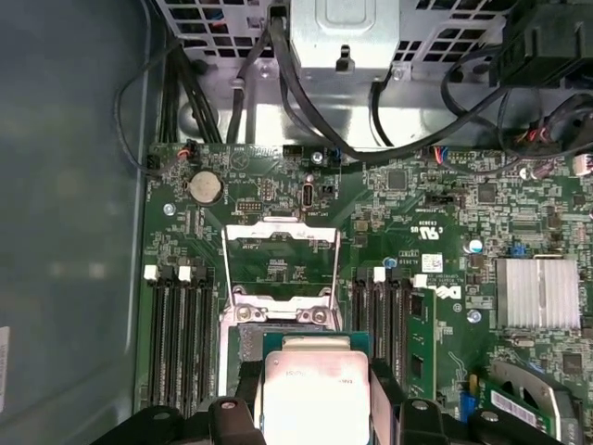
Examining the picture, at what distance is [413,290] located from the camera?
0.22 meters

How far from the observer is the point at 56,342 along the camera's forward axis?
0.16m

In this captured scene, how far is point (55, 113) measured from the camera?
15.1 cm

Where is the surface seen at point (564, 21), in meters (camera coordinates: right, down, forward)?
(0.123, -0.093, 0.166)

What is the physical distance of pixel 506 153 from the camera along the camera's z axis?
23.7cm

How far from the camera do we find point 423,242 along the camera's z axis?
23.4cm

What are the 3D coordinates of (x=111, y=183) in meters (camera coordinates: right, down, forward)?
(-0.100, -0.024, 0.200)

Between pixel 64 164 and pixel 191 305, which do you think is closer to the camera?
pixel 64 164

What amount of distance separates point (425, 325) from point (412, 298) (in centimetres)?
2.0

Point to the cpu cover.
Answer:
(257, 231)

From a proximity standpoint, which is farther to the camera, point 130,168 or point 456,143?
point 456,143

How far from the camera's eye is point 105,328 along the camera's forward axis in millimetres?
195

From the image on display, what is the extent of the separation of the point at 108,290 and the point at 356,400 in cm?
14.1

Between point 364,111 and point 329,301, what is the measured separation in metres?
0.13

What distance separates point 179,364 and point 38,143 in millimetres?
148

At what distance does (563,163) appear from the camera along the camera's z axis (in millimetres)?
238

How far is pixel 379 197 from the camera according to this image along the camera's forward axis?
237 millimetres

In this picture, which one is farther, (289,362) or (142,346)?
(142,346)
